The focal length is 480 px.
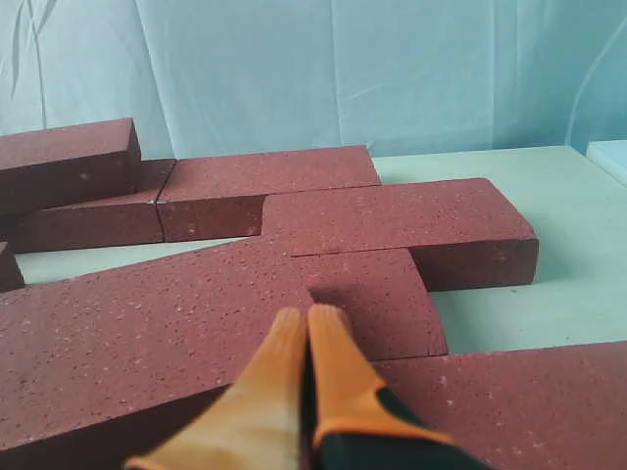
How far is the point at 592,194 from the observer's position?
1.884ft

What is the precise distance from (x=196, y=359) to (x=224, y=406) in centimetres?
17.7

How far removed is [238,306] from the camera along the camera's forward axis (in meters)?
0.271

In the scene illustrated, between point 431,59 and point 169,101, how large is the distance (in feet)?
1.225

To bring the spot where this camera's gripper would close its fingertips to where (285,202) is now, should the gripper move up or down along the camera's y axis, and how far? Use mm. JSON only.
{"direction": "up", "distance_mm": 44}

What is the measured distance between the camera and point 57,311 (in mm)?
279

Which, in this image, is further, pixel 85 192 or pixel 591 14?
pixel 591 14

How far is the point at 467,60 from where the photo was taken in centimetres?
67.2

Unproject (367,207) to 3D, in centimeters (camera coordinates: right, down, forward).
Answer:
(5.5, -0.7, 47.5)

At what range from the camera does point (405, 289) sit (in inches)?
14.21

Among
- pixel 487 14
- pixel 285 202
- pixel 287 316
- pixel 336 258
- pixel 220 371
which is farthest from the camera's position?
pixel 487 14

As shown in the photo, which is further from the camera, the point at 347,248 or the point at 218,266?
the point at 347,248

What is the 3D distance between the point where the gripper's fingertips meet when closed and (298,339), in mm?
24

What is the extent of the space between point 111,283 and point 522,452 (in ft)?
0.812

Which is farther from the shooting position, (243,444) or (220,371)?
(220,371)

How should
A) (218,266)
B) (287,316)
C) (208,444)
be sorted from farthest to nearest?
1. (218,266)
2. (287,316)
3. (208,444)

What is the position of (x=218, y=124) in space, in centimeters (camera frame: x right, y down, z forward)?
(-13.7, -13.2, 71.2)

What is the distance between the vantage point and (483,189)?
49.4 cm

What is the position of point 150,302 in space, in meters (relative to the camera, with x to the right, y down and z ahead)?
(-0.094, 0.051, 0.281)

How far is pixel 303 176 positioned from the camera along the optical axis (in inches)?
21.45

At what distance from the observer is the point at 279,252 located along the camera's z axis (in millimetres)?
315

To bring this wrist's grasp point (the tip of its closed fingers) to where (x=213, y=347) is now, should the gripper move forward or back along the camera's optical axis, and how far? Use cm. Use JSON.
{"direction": "forward", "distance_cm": 12.6}

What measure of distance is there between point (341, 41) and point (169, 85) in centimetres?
24.8

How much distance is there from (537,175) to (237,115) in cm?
41.7

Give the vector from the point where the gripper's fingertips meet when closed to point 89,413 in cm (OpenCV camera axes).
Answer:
(-9.8, 5.7, 9.7)

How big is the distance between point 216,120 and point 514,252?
18.17 inches

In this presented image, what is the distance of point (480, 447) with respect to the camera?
248 mm
